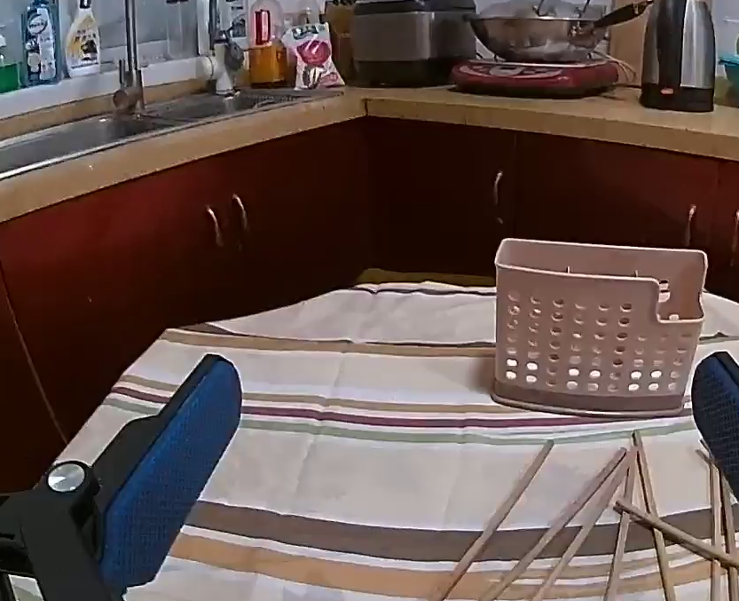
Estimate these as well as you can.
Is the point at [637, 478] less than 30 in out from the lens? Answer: yes
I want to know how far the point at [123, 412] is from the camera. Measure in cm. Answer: 53.0 cm
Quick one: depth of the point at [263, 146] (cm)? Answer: 94.9 cm
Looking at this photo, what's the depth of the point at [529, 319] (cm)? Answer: 45.5 cm
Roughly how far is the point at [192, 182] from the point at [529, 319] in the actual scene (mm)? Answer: 621 mm
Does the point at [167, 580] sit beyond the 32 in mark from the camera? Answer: no
